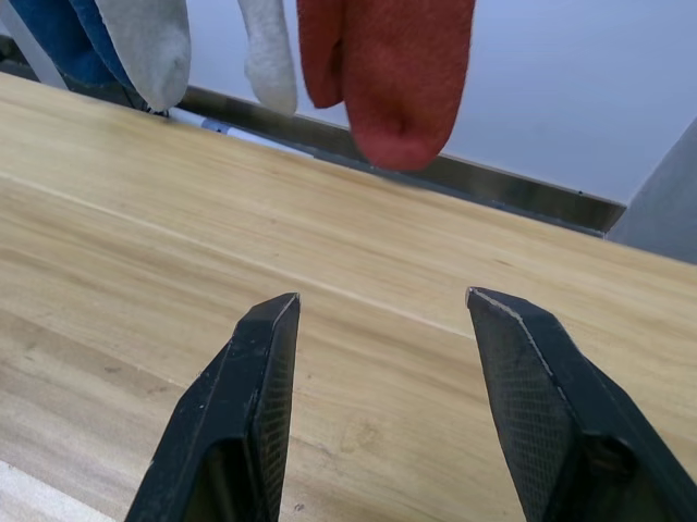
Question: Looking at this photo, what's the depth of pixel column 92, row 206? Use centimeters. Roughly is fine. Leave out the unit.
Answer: 28

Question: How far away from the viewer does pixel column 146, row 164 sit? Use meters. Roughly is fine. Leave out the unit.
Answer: 0.31

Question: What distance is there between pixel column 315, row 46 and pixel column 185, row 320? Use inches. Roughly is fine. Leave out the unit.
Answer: 7

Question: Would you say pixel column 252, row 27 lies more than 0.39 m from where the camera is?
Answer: No

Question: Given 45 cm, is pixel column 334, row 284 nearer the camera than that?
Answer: Yes

